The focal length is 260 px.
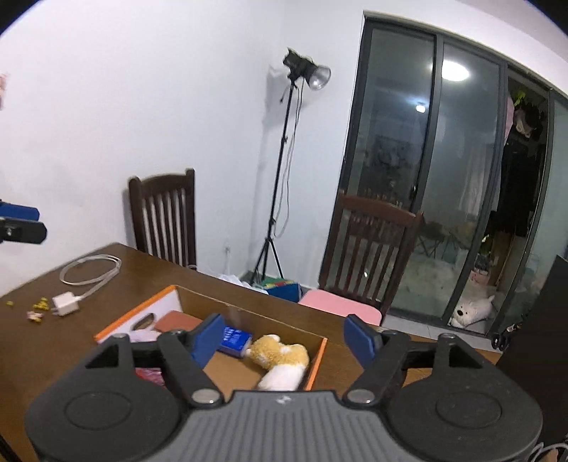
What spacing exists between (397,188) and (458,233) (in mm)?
603

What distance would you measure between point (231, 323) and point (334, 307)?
2.349 feet

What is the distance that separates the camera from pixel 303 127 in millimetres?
1679

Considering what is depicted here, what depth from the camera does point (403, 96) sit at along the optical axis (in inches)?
59.39

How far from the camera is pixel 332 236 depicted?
120.7 centimetres

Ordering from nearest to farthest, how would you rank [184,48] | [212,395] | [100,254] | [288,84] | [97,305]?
[212,395] → [97,305] → [100,254] → [184,48] → [288,84]

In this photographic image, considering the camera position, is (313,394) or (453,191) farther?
(453,191)

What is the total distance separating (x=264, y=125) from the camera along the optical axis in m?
1.735

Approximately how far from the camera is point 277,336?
0.451 metres

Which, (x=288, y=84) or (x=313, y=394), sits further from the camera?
(x=288, y=84)

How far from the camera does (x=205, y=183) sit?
4.291 ft

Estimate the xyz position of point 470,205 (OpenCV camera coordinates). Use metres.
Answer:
(1.390, -0.387, 1.592)

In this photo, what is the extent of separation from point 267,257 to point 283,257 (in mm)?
198

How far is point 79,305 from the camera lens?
472mm

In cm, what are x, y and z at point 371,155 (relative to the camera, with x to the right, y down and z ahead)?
(62.6, -73.3, 173.9)

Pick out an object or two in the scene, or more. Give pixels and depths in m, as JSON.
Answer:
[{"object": "blue packet", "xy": [236, 339], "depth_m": 0.462}, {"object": "white charger", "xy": [65, 304], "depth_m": 0.425}, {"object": "open cardboard box", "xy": [198, 296], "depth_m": 0.506}]

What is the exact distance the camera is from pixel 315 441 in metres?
0.041

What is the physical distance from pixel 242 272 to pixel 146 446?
83.31 inches
